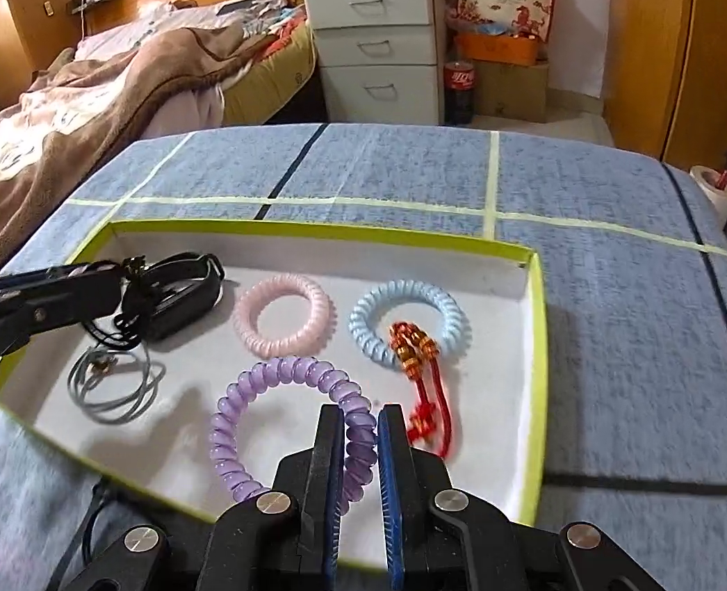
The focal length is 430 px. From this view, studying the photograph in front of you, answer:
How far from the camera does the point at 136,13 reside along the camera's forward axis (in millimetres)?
1558

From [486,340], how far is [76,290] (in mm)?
181

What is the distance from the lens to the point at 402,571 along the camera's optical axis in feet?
0.196

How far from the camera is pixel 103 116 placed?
2.398 feet

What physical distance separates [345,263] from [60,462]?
0.636 ft

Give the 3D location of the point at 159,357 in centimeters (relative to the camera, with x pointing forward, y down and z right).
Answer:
(21.4, 3.3, -11.1)

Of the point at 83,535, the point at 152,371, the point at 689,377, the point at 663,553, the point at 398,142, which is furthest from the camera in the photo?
the point at 398,142

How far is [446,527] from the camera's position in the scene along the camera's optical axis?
0.221ft

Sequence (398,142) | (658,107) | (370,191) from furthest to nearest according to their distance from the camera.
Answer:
(658,107) > (398,142) > (370,191)

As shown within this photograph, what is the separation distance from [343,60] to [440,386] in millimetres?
1314

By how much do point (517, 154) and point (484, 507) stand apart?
299 millimetres

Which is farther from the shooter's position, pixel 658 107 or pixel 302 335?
pixel 658 107

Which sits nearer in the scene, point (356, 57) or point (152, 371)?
point (152, 371)

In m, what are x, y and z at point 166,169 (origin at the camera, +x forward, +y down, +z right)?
(0.372, -0.124, -0.190)

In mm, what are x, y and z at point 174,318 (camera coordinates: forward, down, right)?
(217, 12, -102)

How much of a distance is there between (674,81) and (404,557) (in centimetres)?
104.8

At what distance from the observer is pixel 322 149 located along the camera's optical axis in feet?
1.133

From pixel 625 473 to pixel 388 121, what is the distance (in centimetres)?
138.1

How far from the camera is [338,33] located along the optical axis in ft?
3.765

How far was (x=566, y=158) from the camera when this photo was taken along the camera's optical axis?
0.302 meters

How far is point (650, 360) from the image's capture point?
0.582ft

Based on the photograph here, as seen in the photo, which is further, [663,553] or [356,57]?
[356,57]

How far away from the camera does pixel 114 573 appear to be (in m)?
0.048
